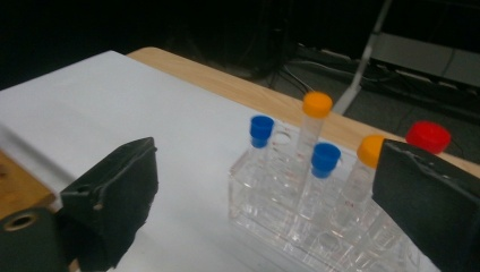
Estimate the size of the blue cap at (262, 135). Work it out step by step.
True span ≈ 2.2 cm
Edges: (262, 116), (262, 146)
Span in pixels = 146 - 116 = 30 px
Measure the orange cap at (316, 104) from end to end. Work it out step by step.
True span ≈ 2.0 cm
Edges: (303, 104), (331, 104)
Span in pixels = 331 - 303 = 28 px
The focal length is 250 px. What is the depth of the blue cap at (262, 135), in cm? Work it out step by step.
Distance = focal length * true span / span in pixels = 250 * 2.2 / 30 = 18.3 cm
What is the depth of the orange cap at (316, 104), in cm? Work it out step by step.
Distance = focal length * true span / span in pixels = 250 * 2.0 / 28 = 17.9 cm
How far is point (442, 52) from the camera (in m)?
1.272
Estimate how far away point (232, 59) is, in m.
1.551
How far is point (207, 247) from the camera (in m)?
0.220
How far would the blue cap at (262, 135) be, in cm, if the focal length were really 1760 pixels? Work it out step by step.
Distance = focal length * true span / span in pixels = 1760 * 2.2 / 30 = 129.1 cm
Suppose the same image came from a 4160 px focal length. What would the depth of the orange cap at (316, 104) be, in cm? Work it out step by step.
Distance = focal length * true span / span in pixels = 4160 * 2.0 / 28 = 297.1 cm
